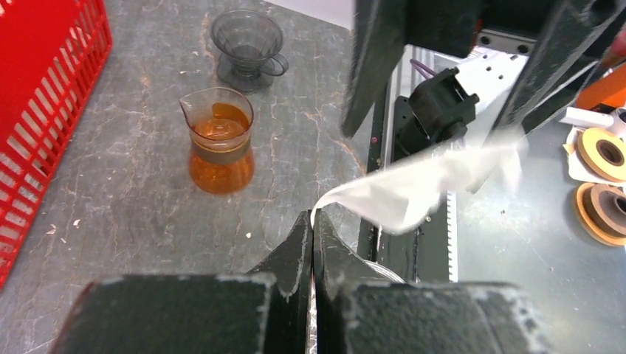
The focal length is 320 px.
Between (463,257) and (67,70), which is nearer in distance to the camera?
(67,70)

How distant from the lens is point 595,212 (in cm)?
54.5

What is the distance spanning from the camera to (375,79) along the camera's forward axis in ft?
0.593

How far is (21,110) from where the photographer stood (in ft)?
0.999

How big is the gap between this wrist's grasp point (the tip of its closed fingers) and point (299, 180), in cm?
32.5

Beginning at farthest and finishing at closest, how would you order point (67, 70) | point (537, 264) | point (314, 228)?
point (537, 264) > point (67, 70) > point (314, 228)

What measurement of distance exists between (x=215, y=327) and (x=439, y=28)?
0.654ft

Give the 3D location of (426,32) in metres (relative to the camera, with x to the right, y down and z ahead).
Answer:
(0.065, -0.087, 0.189)

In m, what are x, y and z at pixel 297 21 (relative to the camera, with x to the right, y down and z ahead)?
(-0.041, -0.306, 0.621)

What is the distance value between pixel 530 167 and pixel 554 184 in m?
0.054

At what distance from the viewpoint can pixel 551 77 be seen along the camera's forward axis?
0.400ft

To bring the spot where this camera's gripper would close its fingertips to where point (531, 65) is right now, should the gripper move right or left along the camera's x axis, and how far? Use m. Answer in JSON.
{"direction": "right", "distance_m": 0.086}

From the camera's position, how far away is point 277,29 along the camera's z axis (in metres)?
0.485

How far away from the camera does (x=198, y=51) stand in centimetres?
53.2

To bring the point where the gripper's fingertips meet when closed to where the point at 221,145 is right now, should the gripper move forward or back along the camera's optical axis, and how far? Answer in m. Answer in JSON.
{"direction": "forward", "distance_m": 0.188}

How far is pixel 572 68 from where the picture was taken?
142 mm

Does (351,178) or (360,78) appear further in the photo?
(351,178)

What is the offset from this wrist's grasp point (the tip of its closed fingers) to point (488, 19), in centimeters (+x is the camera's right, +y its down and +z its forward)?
(9.7, -10.7, 2.8)

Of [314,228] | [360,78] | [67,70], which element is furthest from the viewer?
[67,70]

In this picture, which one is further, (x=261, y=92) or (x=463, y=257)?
(x=261, y=92)

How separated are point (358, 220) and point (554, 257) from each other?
1.115 feet

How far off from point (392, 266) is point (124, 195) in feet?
1.210

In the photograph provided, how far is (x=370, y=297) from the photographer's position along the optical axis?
0.032 m

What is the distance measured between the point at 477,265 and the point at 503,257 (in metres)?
0.051

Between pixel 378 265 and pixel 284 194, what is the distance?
0.165 m

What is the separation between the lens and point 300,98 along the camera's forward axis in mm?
540

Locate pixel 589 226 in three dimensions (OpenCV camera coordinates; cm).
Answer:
(47.4, 8.6, 55.1)
